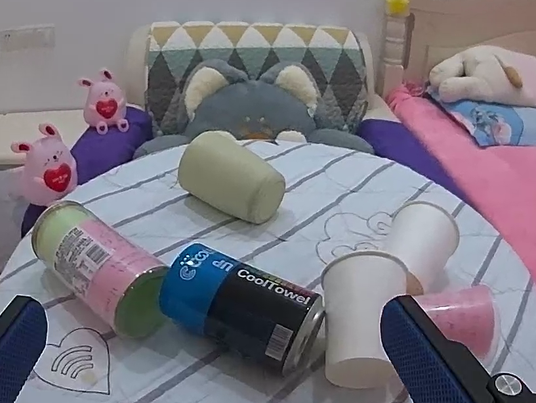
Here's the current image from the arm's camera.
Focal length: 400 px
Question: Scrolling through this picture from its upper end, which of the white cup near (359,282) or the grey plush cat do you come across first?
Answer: the grey plush cat

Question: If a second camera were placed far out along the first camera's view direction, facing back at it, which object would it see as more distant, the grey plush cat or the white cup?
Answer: the white cup

